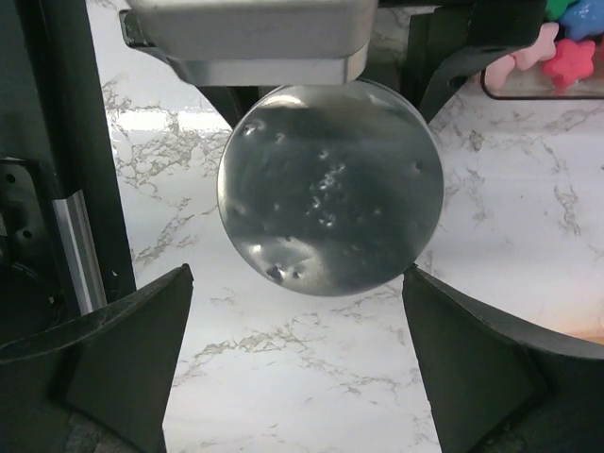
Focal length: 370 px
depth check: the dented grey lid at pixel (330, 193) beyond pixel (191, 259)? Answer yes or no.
No.
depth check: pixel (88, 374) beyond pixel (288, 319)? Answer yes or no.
No.
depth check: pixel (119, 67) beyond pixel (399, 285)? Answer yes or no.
No.
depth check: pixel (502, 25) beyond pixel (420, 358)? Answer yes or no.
No.
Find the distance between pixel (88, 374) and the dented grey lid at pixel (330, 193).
My estimate is 9.1 cm.
